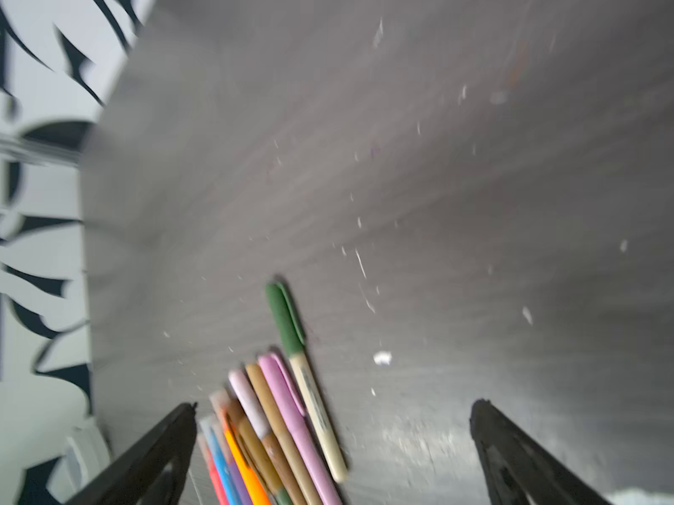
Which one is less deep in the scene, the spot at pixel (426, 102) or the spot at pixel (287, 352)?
The spot at pixel (426, 102).
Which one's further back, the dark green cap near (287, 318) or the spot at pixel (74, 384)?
The spot at pixel (74, 384).
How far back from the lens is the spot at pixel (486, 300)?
141 millimeters.
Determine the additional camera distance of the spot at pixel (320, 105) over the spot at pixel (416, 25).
45 millimeters.
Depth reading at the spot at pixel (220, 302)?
292 millimeters.
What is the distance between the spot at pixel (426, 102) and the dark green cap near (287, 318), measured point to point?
168 millimeters.
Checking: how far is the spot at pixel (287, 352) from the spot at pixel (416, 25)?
219 millimeters.
